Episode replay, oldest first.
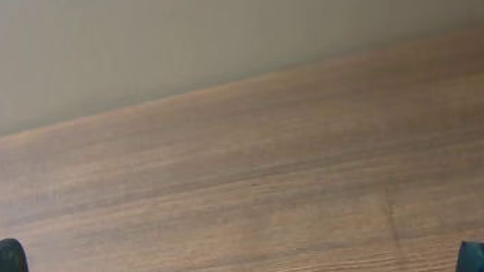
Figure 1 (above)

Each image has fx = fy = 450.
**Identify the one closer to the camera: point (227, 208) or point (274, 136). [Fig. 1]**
Point (227, 208).

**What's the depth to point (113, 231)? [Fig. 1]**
About 41.9 cm.

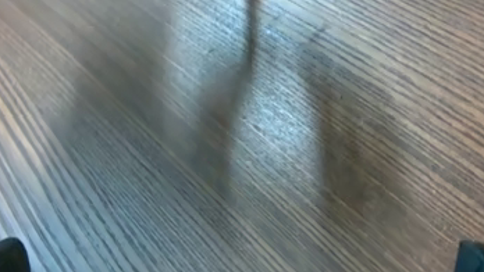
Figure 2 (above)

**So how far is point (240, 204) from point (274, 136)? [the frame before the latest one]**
About 10.4 cm.

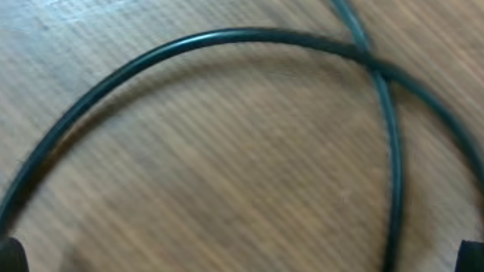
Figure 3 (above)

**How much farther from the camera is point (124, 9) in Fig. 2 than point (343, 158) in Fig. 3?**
15.5 cm.

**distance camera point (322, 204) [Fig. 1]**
About 37.3 cm.

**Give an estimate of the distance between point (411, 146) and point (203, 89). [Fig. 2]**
About 10.2 cm.

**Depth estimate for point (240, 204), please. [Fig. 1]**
About 40.2 cm.

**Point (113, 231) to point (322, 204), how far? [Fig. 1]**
About 19.0 cm.

